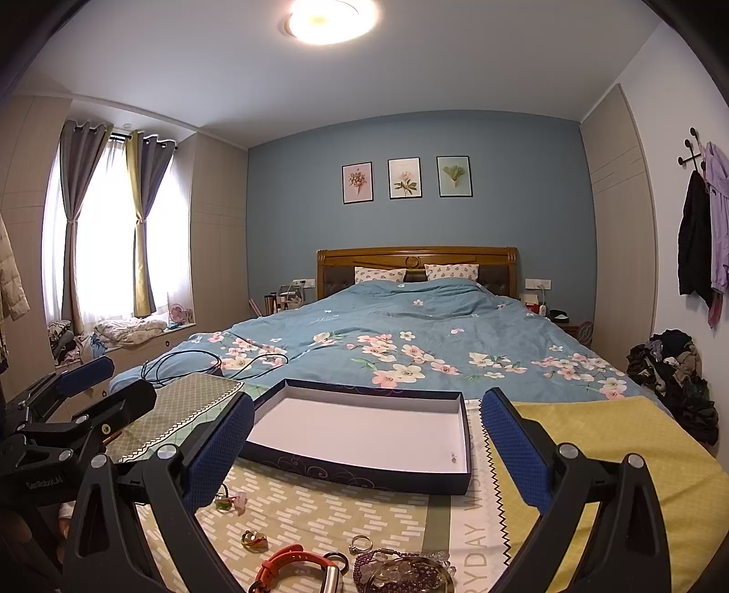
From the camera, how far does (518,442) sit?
7.9 centimetres

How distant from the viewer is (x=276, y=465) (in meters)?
0.28

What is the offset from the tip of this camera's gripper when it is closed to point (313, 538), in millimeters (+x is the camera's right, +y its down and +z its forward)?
(-47, 159, 57)

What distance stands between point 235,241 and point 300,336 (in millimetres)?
2126

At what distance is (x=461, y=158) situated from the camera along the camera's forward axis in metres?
2.14

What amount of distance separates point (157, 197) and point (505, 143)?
3.35 metres

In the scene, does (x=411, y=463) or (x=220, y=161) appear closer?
(x=411, y=463)

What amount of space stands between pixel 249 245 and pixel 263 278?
420 mm

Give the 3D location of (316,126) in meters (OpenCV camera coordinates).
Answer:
(-0.516, -1.995, 2.423)

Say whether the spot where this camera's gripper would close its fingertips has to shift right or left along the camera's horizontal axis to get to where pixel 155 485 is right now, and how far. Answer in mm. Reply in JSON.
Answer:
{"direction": "left", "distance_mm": 54}

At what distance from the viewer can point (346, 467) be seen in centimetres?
25.3

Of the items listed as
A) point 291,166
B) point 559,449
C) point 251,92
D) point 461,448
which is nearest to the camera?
point 559,449

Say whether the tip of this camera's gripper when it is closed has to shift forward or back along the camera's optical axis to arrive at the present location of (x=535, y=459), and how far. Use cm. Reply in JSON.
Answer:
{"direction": "back", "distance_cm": 6.3}

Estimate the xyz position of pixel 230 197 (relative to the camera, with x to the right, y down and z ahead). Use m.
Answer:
(-1.463, -1.285, 2.585)

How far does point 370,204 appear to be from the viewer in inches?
97.09

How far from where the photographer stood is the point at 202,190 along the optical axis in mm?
2204

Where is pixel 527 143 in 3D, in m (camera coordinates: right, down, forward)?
(1.497, -1.604, 1.909)

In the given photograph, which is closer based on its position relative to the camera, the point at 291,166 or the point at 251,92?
the point at 251,92

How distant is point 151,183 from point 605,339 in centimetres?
441.7

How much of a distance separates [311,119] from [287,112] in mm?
289

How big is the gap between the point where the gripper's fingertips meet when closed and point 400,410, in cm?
31.2

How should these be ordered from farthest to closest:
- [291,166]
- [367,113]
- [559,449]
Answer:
[291,166], [367,113], [559,449]

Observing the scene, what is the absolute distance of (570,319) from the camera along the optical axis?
82.40 inches

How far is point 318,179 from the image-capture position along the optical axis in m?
2.56

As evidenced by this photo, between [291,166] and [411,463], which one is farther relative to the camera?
[291,166]

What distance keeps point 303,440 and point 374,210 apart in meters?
2.42

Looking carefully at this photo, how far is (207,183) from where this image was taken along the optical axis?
224.8 centimetres
